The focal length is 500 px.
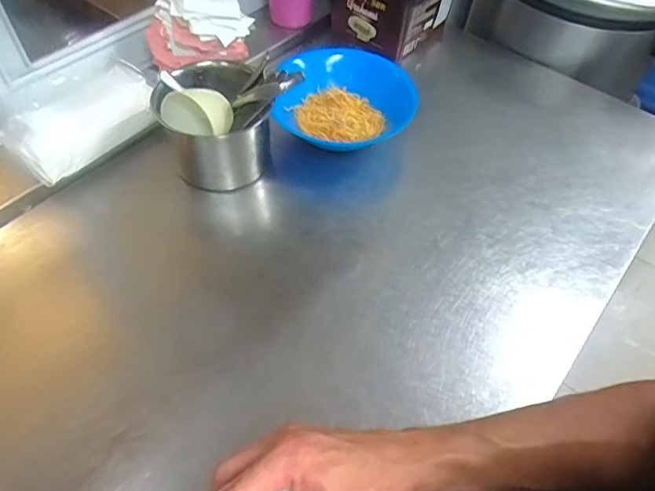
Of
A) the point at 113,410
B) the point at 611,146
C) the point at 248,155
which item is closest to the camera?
the point at 113,410

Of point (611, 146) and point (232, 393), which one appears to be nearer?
point (232, 393)

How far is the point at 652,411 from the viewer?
35.3 cm

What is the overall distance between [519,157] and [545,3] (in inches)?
12.83

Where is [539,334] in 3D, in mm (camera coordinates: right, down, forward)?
(252, 106, 595)

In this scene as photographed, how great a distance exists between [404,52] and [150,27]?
461 millimetres

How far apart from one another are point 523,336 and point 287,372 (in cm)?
28.0

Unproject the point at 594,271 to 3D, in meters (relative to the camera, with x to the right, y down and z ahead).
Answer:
(0.348, 0.034, 0.656)

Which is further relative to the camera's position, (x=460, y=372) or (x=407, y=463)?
(x=460, y=372)

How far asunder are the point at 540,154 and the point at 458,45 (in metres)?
0.356

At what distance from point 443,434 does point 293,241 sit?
1.253 feet

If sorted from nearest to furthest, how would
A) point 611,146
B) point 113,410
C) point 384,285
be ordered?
point 113,410, point 384,285, point 611,146

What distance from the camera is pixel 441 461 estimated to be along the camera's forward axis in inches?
12.83

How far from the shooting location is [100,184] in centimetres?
76.0

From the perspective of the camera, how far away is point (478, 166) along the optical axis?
779mm

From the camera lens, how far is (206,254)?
706 mm

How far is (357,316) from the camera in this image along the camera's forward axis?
598 mm

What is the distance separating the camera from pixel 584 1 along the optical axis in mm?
872

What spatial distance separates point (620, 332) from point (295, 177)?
4.802ft

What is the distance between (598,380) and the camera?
5.617 feet

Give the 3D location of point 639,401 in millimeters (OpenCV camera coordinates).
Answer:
(225, 113, 363)

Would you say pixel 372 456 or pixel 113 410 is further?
pixel 113 410

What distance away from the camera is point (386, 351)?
57.3 cm
